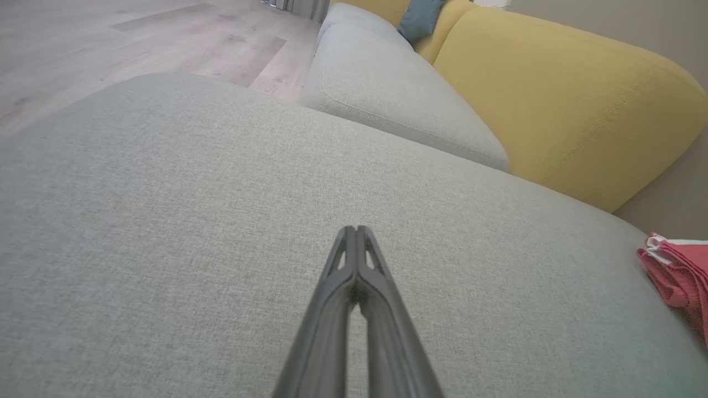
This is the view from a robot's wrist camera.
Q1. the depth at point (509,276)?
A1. 262 mm

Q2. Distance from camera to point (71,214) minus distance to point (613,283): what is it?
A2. -149 mm

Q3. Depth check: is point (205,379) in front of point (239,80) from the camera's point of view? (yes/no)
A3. yes

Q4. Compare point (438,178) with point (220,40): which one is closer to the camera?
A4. point (438,178)

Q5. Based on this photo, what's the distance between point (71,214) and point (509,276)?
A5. 356 mm

